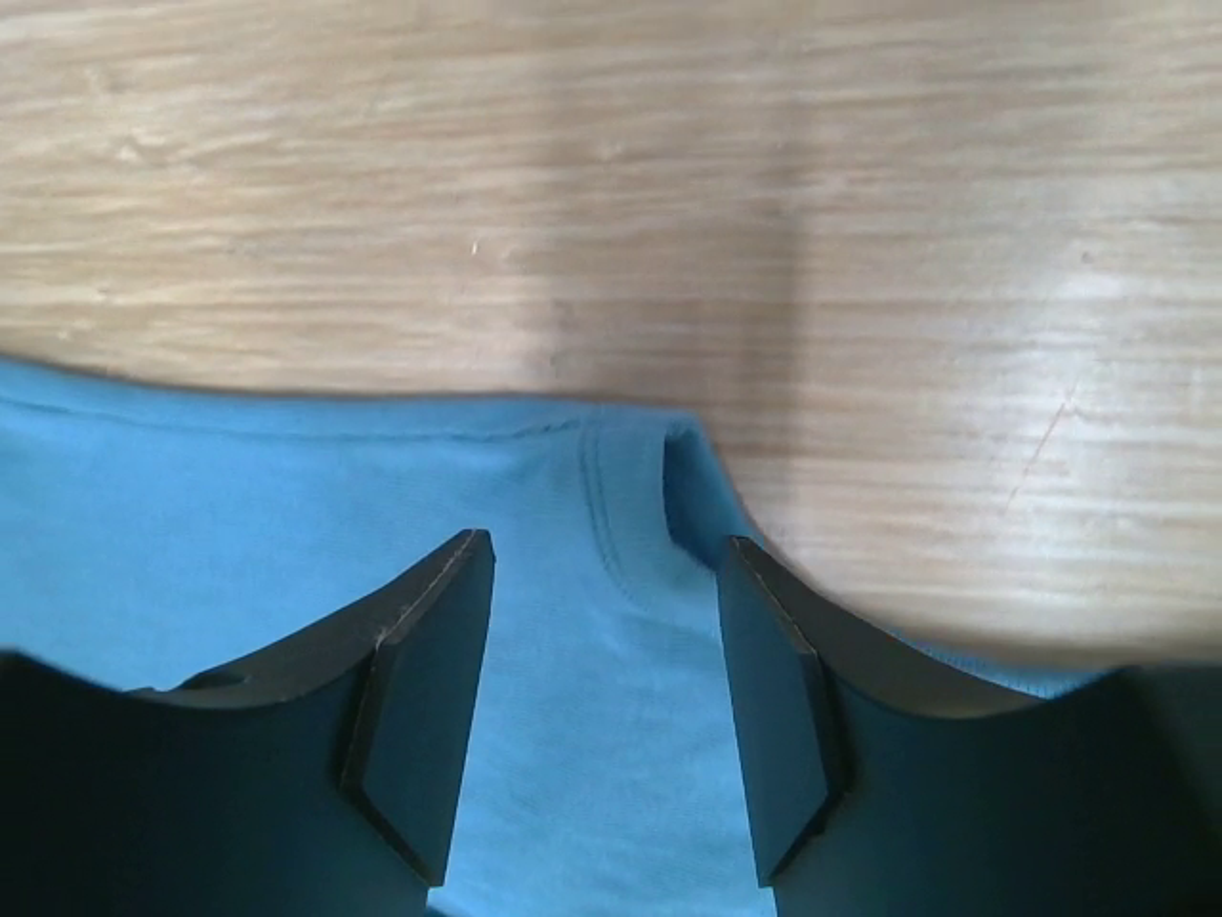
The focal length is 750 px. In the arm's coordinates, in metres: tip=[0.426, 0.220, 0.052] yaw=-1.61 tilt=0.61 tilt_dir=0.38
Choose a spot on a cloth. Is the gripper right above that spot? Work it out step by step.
Cloth: pixel (180, 526)
Going straight down, the gripper lands at: (634, 498)
Offset right in the image ≈ -0.142 m
Offset up in the image ≈ -0.028 m
Image right, in the arm's axes = (cos(yaw), sin(yaw)) = (cos(-1.61), sin(-1.61)) = (-0.039, -0.999)
Image up, in the arm's axes = (-sin(yaw), cos(yaw)) = (0.999, -0.039)
Move = offset right × image right + offset up × image up = -0.142 × (-0.039, -0.999) + (-0.028) × (0.999, -0.039) = (-0.022, 0.143) m
New position = tip + move = (0.426, 0.220) + (-0.022, 0.143) = (0.404, 0.363) m
Length of the move = √((-0.022)² + 0.143²) = 0.145 m
Lined up (within 0.02 m)? 0.145 ≥ 0.02, so no
